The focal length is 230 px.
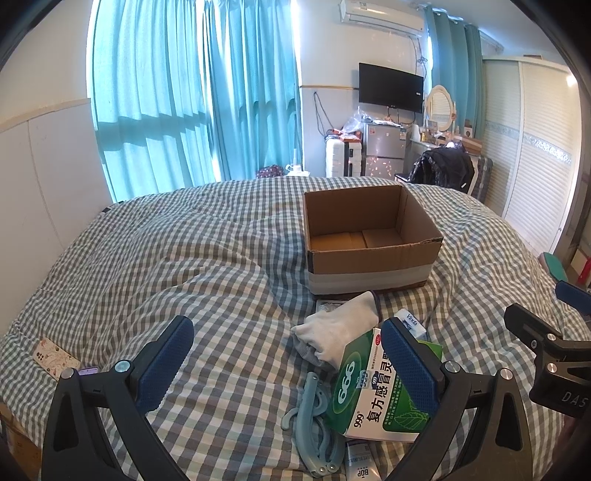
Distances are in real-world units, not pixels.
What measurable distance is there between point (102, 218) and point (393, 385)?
2.777ft

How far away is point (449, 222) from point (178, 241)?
2.092 ft

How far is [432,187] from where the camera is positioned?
0.643 metres

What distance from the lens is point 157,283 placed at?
12.65 inches

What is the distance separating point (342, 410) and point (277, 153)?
211.4cm

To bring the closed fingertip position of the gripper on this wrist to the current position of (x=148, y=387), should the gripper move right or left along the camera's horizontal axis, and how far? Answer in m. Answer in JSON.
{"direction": "left", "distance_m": 0.049}

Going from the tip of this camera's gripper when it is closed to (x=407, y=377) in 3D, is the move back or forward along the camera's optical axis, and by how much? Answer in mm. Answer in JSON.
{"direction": "back", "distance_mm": 56}

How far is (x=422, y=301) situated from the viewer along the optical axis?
12.43 inches

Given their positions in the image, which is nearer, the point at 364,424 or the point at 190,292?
the point at 364,424

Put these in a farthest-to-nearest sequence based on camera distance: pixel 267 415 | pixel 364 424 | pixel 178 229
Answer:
1. pixel 178 229
2. pixel 267 415
3. pixel 364 424

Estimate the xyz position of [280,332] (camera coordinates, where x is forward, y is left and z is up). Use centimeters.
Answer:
(26.0, 1.1, -9.5)

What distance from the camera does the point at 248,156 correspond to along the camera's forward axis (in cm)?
192.4

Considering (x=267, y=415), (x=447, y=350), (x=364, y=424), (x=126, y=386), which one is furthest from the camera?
(x=447, y=350)

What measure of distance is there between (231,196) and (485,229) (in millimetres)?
715

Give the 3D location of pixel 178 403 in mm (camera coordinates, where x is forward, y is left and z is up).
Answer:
(145, 94, -128)

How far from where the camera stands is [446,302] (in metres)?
0.307

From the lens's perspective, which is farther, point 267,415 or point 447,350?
point 447,350

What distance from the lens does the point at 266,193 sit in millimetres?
607

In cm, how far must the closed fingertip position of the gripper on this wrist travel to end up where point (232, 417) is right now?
11.1

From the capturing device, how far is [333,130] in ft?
6.332

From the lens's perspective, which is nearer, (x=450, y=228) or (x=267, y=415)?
(x=267, y=415)

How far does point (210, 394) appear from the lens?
0.522 feet

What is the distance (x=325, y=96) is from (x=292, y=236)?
6.520 feet

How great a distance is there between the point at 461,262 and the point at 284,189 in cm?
48.5

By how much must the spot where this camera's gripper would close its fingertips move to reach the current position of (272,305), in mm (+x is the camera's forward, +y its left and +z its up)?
(167, 23, -35)

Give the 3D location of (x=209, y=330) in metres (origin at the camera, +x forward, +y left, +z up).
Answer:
(0.221, 0.084, -0.082)

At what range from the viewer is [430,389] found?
57mm
